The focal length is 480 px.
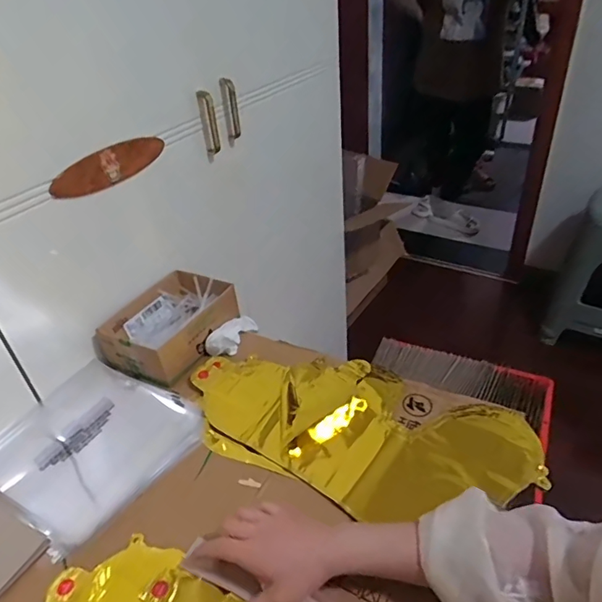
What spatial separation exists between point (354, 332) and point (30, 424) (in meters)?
1.810

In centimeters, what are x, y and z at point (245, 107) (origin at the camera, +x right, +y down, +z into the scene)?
(-14.1, -49.5, 122.0)

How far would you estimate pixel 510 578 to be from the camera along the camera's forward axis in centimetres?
39.5

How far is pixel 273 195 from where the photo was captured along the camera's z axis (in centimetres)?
145.1

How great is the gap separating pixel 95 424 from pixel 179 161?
933mm

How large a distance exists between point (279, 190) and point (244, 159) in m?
0.140

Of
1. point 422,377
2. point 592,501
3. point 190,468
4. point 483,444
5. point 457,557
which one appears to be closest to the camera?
point 457,557

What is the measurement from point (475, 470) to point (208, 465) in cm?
34.2

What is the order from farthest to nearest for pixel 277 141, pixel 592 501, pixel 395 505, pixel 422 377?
pixel 592 501 → pixel 277 141 → pixel 422 377 → pixel 395 505

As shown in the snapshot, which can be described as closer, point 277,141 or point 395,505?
point 395,505

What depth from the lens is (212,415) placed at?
63.8 cm

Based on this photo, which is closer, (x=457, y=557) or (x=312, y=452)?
(x=457, y=557)

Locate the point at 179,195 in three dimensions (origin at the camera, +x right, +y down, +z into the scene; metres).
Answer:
(-0.373, -0.324, 1.469)

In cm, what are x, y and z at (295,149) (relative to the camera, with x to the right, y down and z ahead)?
(-1.4, -40.9, 129.4)

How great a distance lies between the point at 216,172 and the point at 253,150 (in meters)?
0.146

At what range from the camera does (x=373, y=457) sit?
0.575m

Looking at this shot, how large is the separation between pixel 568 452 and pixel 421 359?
120.8 cm

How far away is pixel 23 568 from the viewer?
0.502m

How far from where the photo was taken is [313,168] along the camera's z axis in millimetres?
1346

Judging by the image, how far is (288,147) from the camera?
128.9 centimetres

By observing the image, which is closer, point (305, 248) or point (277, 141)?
point (277, 141)

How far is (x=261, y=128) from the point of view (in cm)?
125.1

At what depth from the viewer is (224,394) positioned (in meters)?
0.667
